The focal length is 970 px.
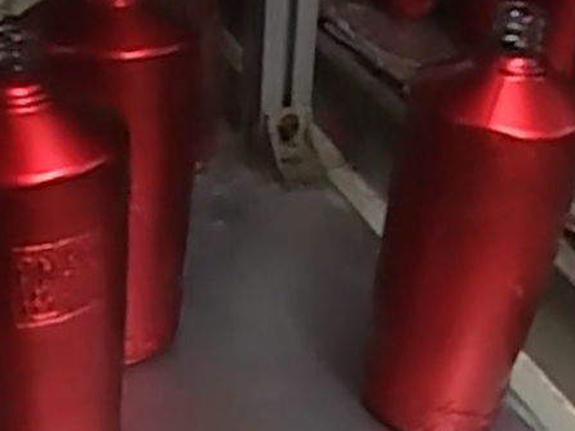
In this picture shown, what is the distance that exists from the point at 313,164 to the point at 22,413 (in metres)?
0.382

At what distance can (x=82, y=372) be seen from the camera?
0.379 metres

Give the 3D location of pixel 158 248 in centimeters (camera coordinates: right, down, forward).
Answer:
(-6.9, 1.7, 52.3)

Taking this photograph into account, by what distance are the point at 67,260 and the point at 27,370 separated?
0.184 feet

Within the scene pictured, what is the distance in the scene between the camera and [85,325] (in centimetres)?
36.8

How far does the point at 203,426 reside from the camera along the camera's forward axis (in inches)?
20.06

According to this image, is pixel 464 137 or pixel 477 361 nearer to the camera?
pixel 464 137

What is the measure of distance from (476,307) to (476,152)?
0.287ft

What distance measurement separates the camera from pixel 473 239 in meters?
0.435

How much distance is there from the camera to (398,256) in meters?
0.476

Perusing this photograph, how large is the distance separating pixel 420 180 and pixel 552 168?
61mm

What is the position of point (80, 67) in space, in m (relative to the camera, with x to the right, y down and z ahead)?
(-0.088, -0.063, 0.417)

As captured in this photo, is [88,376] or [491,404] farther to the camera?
[491,404]

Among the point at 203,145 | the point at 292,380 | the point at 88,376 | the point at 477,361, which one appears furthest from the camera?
the point at 203,145

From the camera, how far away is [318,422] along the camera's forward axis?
1.635 feet

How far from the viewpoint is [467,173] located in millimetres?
416

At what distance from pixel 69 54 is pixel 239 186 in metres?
0.320

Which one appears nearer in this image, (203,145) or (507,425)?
(507,425)

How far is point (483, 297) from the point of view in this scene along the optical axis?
0.456 m

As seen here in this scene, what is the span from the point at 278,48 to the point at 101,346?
422 millimetres

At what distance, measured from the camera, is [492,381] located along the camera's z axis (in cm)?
49.0

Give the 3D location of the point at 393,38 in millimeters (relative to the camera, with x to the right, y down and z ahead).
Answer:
(105, -177, 959)

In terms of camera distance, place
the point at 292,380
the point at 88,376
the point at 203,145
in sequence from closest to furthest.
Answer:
the point at 88,376 < the point at 292,380 < the point at 203,145
